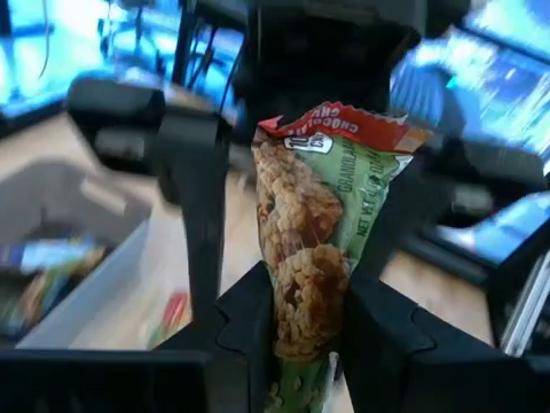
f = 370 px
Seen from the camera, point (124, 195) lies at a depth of 389 mm.
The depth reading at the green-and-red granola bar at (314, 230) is 81 mm.
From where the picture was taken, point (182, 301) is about 402 mm away.
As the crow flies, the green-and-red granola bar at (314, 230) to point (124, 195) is 352 mm.
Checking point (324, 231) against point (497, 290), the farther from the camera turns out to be point (497, 290).
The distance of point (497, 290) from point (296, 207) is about 598 mm.
